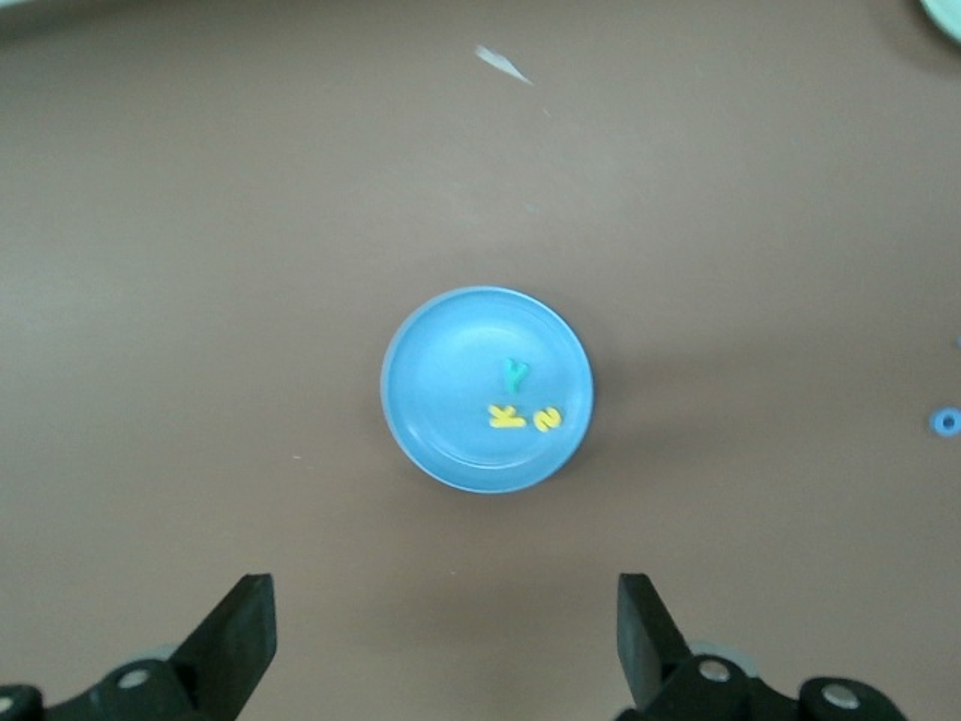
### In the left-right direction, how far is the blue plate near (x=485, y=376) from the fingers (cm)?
right: 1.0cm

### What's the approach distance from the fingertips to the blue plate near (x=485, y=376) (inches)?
about 15.7in

